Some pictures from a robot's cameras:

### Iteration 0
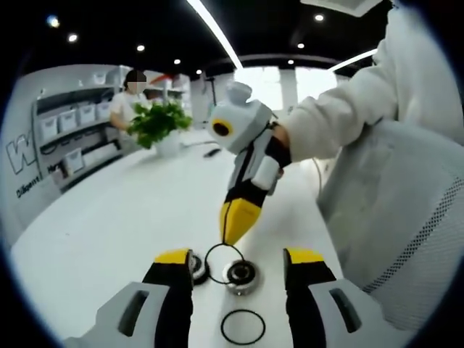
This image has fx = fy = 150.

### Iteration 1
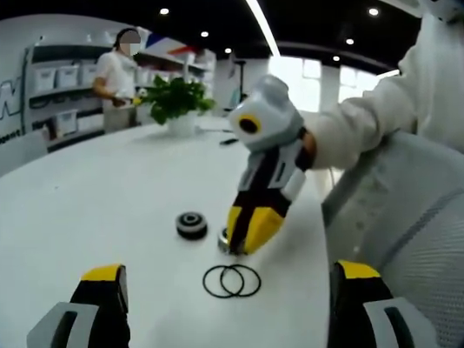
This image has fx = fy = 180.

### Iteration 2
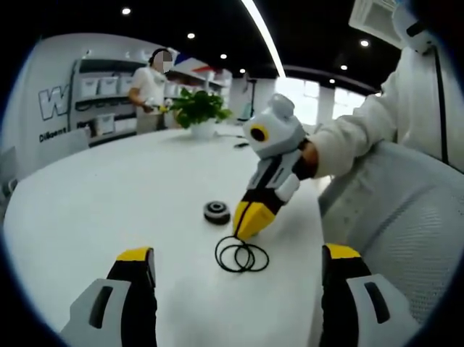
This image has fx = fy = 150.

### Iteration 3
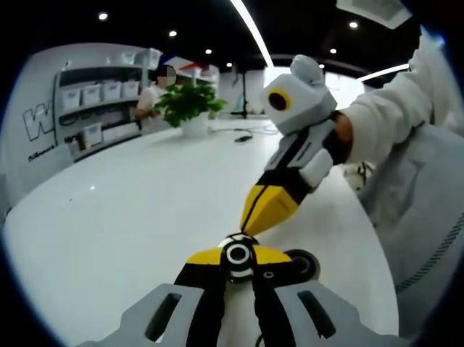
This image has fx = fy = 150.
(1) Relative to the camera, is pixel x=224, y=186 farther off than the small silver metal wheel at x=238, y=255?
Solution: yes
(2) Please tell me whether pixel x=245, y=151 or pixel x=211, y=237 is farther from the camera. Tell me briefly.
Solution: Probably pixel x=245, y=151.
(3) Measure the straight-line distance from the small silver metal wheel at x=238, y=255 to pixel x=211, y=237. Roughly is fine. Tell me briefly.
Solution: Close to 6 centimeters.
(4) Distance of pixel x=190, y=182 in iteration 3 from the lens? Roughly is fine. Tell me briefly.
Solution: About 29 centimeters.
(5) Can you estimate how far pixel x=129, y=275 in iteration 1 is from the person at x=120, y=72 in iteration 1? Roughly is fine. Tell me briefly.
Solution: Estimated: 159 centimeters.
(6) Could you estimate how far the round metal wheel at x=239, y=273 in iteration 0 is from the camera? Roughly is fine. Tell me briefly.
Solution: Somewhere near 15 centimeters.
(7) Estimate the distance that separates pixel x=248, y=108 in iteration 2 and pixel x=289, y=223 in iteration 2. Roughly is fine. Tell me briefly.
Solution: Best guess: 213 centimeters.
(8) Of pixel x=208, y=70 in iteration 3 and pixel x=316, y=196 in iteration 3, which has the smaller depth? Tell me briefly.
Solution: Pixel x=316, y=196 in iteration 3, it seems.
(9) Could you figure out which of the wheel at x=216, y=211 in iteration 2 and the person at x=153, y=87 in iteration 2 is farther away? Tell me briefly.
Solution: The person.
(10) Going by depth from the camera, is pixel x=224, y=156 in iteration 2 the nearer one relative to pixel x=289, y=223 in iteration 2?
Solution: no
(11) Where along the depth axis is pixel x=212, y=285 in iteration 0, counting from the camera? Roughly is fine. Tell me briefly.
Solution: Estimated at 15 centimeters.
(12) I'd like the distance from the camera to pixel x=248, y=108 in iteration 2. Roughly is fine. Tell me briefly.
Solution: Looks like 207 centimeters.
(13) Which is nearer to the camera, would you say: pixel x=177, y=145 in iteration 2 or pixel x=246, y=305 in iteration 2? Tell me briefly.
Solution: Pixel x=246, y=305 in iteration 2, by the look of it.
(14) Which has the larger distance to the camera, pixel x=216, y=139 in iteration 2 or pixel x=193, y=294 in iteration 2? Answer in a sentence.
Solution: Pixel x=216, y=139 in iteration 2 is the farther one.
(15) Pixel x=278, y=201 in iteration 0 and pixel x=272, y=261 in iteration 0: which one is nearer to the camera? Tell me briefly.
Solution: Pixel x=272, y=261 in iteration 0, I think.
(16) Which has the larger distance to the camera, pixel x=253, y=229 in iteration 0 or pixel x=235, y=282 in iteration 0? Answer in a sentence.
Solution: Pixel x=253, y=229 in iteration 0 is the more distant one.
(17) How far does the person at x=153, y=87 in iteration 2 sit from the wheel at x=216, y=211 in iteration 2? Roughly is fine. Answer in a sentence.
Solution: My estimate is 156 centimeters.
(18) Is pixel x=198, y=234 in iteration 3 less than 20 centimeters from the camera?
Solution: yes
